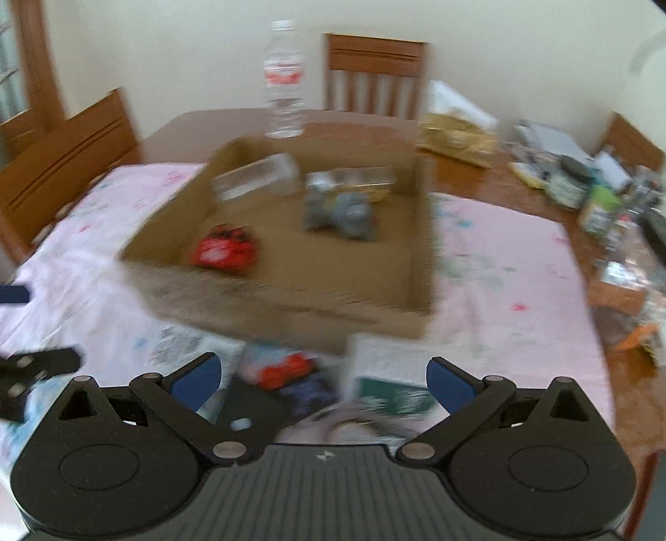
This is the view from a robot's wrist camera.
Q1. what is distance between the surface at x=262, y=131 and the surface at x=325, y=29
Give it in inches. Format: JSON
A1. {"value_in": 31.1}

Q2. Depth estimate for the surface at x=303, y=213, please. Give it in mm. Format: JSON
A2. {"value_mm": 361}

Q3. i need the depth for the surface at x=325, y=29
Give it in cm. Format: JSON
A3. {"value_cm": 97.6}

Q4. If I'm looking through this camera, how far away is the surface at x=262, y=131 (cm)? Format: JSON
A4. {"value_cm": 56.5}

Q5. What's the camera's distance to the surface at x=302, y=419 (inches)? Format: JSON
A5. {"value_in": 7.7}

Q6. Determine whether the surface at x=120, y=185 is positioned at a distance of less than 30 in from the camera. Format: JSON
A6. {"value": true}

